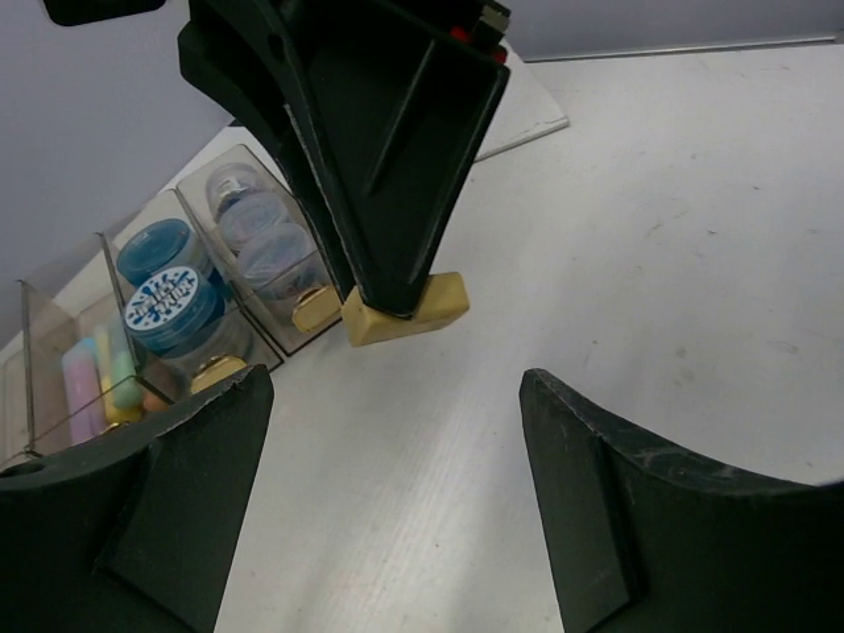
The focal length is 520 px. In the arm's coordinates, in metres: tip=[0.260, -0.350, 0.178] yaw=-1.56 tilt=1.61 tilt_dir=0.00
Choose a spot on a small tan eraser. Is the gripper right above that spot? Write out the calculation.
Small tan eraser: at (443, 303)
Where the gripper would land: (497, 554)
Offset right in the image ≈ 0.018 m, after correcting for the viewing angle (in raw pixels, the point is left of the landing spot)
Offset up in the image ≈ 0.017 m
Image right, in the arm's axes = (cos(yaw), sin(yaw)) = (cos(-1.56), sin(-1.56)) = (0.011, -1.000)
Image up, in the arm's axes = (-sin(yaw), cos(yaw)) = (1.000, 0.011)
Move = offset right · image right + offset up · image up = 0.018 · (0.011, -1.000) + 0.017 · (1.000, 0.011) = (0.017, -0.018) m
Target = tip + move = (0.260, -0.350) + (0.017, -0.018) = (0.277, -0.368) m
Distance to move = √(0.017² + (-0.018)²) = 0.025 m
Lined up (within 0.02 m)? 0.025 ≥ 0.02, so no
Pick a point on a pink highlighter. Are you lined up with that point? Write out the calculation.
Pink highlighter: at (77, 363)
Where the gripper would land: (497, 554)
Offset right in the image ≈ -0.316 m
Offset up in the image ≈ 0.161 m
Image right, in the arm's axes = (cos(yaw), sin(yaw)) = (cos(-1.56), sin(-1.56)) = (0.011, -1.000)
Image up, in the arm's axes = (-sin(yaw), cos(yaw)) = (1.000, 0.011)
Move = offset right · image right + offset up · image up = -0.316 · (0.011, -1.000) + 0.161 · (1.000, 0.011) = (0.158, 0.318) m
Target = tip + move = (0.260, -0.350) + (0.158, 0.318) = (0.418, -0.032) m
Distance to move = √(0.158² + 0.318²) = 0.355 m
Lined up (within 0.02 m)? 0.355 ≥ 0.02, so no
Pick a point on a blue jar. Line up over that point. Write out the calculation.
Blue jar: at (168, 243)
Where the gripper would land: (497, 554)
Offset right in the image ≈ -0.224 m
Offset up in the image ≈ 0.230 m
Image right, in the arm's axes = (cos(yaw), sin(yaw)) = (cos(-1.56), sin(-1.56)) = (0.011, -1.000)
Image up, in the arm's axes = (-sin(yaw), cos(yaw)) = (1.000, 0.011)
Move = offset right · image right + offset up · image up = -0.224 · (0.011, -1.000) + 0.230 · (1.000, 0.011) = (0.228, 0.227) m
Target = tip + move = (0.260, -0.350) + (0.228, 0.227) = (0.488, -0.123) m
Distance to move = √(0.228² + 0.227²) = 0.322 m
Lined up before moving (within 0.02 m)? 0.322 ≥ 0.02, so no
